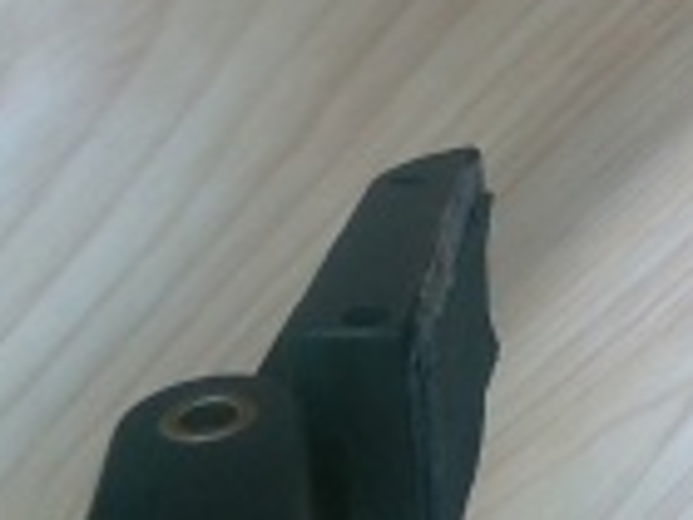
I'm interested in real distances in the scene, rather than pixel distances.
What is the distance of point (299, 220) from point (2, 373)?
5.6cm

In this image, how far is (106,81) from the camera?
8.07 inches

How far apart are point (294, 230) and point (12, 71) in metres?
0.056

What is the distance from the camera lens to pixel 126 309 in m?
0.201

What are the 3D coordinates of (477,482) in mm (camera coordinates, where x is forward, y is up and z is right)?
(192, -40, 24)

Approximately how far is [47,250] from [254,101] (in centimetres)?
4.4

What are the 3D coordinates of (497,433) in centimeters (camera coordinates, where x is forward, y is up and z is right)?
(19.2, -3.1, 2.7)

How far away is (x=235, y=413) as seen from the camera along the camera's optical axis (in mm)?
80

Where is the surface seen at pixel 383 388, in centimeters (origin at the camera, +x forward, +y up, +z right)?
(8.2, -1.0, 0.3)

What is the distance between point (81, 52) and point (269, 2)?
3.4 centimetres

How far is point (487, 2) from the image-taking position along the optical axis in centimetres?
20.0

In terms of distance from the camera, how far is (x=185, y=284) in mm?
200

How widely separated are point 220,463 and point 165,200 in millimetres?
131

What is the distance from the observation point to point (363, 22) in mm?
202

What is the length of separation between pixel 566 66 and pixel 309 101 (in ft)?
0.156

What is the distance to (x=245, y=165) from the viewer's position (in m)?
0.201

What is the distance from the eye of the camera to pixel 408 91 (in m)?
0.200

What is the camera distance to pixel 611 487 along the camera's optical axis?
18.9cm
